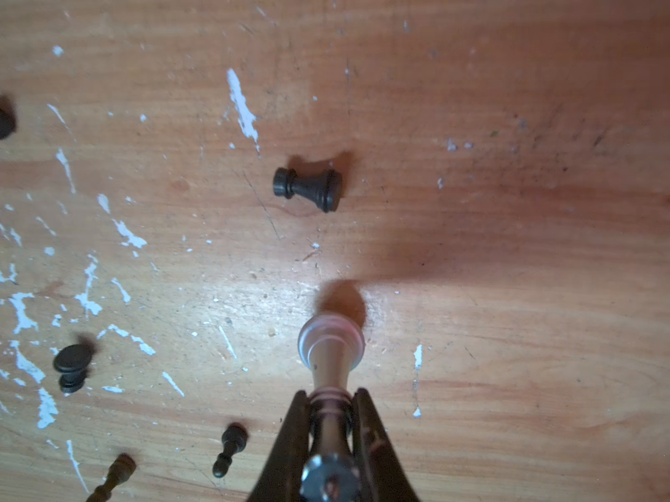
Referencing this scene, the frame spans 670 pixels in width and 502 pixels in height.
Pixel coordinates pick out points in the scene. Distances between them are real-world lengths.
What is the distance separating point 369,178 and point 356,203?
0.040ft

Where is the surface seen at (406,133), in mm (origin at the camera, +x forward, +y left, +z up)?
(118, -30, 46)

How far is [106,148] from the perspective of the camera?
13.9 centimetres

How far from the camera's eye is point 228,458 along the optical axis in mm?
165

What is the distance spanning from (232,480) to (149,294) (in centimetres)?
13.3

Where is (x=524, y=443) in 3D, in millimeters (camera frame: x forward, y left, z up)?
(153, -100, -95)

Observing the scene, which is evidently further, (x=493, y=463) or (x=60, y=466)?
(x=60, y=466)

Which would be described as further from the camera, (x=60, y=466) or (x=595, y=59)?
(x=60, y=466)

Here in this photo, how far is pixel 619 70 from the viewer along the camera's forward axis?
0.102m

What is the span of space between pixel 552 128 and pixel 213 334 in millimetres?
186

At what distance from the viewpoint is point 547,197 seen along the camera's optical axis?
117mm

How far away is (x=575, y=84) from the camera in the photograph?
0.105 meters

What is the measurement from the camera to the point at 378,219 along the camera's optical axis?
0.425 feet

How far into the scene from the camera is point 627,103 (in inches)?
4.11

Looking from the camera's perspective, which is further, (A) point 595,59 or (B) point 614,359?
(B) point 614,359

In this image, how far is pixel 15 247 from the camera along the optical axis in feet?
0.540

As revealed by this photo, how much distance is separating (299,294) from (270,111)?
82mm
